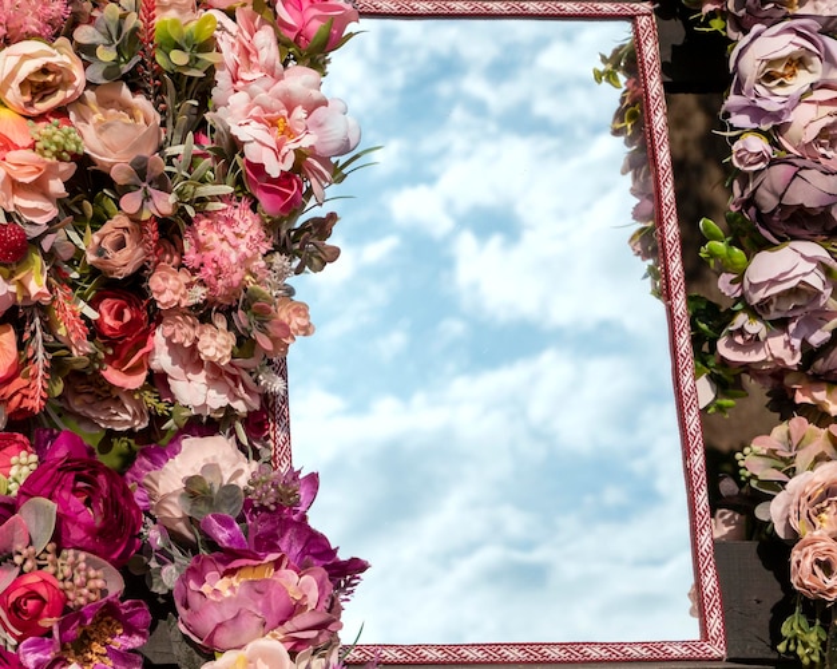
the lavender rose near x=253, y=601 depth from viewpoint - 4 feet
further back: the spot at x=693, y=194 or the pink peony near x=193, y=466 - the spot at x=693, y=194
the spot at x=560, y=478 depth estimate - 5 feet
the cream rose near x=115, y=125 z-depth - 4 feet
